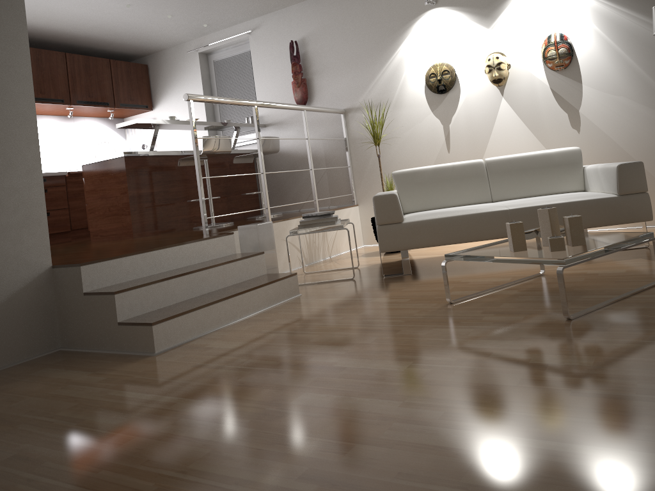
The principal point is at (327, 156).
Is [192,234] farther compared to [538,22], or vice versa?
[538,22]

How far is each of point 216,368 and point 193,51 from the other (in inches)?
220

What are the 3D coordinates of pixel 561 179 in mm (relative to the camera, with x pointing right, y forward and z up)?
(1774, 4250, -183)

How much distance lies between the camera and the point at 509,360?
1927 mm

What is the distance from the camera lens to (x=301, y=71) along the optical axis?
6.38m

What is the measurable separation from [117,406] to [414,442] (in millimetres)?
1138

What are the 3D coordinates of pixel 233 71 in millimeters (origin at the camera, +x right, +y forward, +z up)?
(-1195, 7095, 1065)

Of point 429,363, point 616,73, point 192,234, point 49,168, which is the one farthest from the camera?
point 49,168

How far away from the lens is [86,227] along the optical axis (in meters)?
6.56

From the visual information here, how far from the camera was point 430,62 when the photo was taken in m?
5.57

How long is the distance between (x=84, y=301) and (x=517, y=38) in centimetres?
416

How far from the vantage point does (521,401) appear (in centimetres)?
159

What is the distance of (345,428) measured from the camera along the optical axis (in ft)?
5.14

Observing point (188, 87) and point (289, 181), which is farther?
point (188, 87)

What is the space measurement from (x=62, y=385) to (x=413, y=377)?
4.87 ft

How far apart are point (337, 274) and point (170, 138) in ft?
13.2

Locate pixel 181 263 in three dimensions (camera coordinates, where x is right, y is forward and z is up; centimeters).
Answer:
(-91, 350, -67)

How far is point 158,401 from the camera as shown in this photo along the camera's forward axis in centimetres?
200

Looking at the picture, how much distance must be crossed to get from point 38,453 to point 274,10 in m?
5.50

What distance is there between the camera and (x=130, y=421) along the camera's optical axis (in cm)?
183

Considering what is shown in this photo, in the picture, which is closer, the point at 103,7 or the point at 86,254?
the point at 86,254

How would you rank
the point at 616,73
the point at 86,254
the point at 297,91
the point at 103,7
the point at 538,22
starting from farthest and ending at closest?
the point at 297,91 → the point at 103,7 → the point at 538,22 → the point at 616,73 → the point at 86,254

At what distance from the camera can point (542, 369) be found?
5.92 feet
